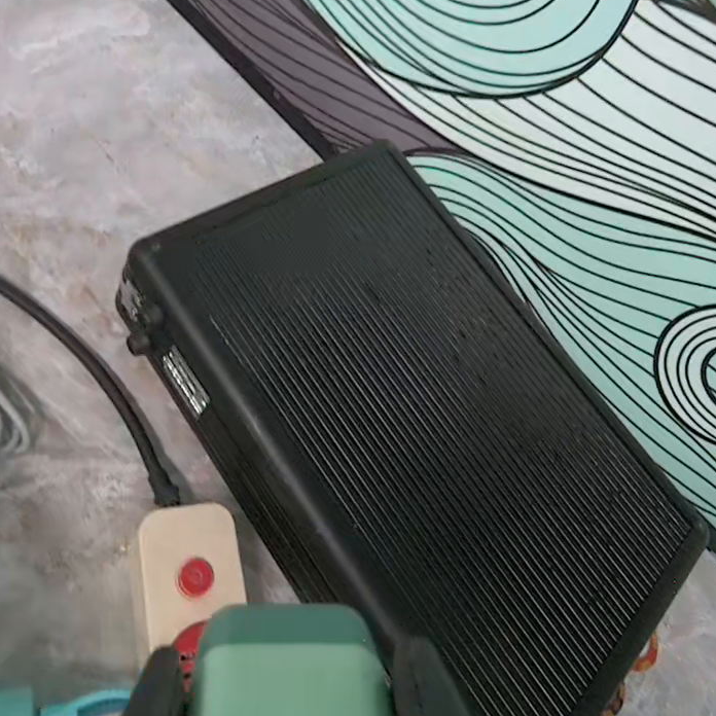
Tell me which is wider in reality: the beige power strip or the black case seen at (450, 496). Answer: The black case
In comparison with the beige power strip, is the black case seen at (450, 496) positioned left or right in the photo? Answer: Right
